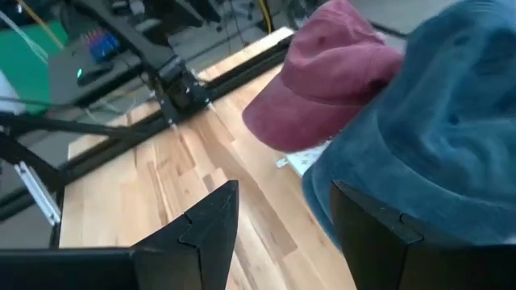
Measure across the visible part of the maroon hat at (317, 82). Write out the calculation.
True span: about 20.3 cm
Edge pixels: (262, 141), (371, 25)
Span in pixels = sqrt((371 - 262)^2 + (141 - 25)^2) = 159 px
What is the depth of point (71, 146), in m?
0.73
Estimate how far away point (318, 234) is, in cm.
39.4
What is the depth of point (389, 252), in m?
0.07
